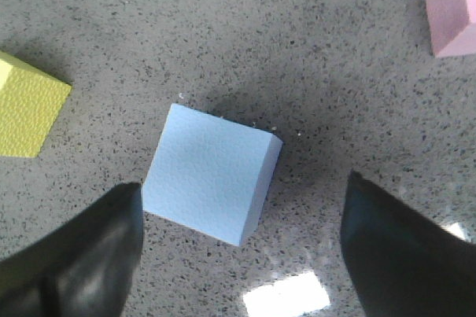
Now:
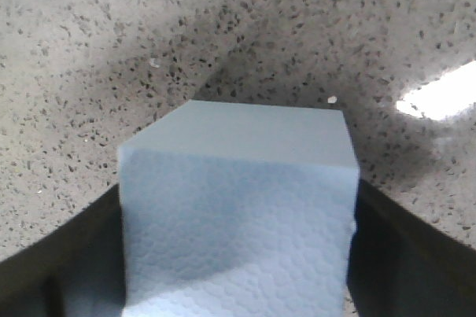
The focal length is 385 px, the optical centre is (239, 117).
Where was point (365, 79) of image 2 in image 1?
[292, 118]
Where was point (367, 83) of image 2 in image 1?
[293, 121]
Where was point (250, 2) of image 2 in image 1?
[238, 72]
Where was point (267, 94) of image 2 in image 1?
[239, 120]
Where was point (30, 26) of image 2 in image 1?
[118, 67]
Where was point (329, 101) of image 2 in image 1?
[272, 128]
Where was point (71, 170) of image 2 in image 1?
[114, 151]
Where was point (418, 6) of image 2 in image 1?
[321, 86]
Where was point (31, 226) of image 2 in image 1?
[75, 187]
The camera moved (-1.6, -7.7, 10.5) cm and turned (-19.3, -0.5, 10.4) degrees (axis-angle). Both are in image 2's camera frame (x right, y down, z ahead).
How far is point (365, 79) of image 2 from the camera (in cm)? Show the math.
Match in image 1: (292, 118)
Lens distortion: small
Without the rotation = (292, 118) rotated by (19.3, 0.5, -10.4) degrees = (286, -27)
Disparity in y = -27 - 79 = -106 px
Pixels from centre = -27 - 117 = -144 px
Depth = (focal length * move down - pixels from centre * move ahead) / disparity = (385 * (-7.7) - (-144) * 10.5) / (-106) = (-2964.5 - (-1512)) / (-106) = -1452.5 / (-106) = 13.7 cm
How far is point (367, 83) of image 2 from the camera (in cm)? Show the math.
Match in image 1: (293, 121)
Lens distortion: small
Without the rotation = (293, 121) rotated by (19.3, 0.5, -10.4) degrees = (287, -24)
Disparity in y = -24 - 83 = -107 px
Pixels from centre = -24 - 117 = -141 px
Depth = (focal length * move down - pixels from centre * move ahead) / disparity = (385 * (-7.7) - (-141) * 10.5) / (-107) = (-2964.5 - (-1480.5)) / (-107) = -1484 / (-107) = 13.9 cm
